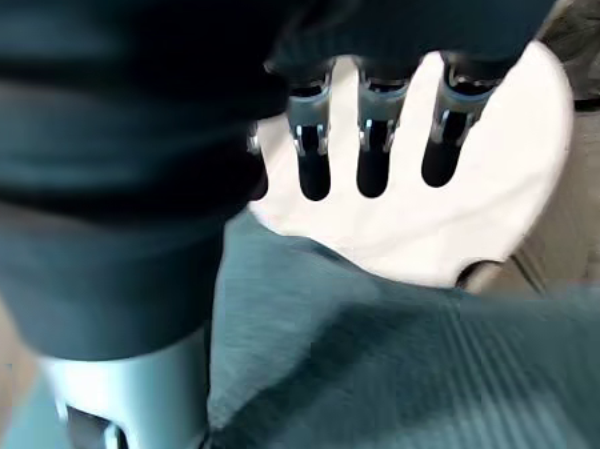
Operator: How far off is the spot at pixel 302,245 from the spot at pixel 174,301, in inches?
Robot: 4.2
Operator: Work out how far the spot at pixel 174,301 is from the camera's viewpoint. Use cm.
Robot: 6.0
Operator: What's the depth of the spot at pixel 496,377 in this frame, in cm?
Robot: 7.3
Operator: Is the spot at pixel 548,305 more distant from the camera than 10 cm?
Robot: No
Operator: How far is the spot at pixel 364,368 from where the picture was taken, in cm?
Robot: 8.7
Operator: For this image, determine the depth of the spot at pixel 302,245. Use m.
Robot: 0.165
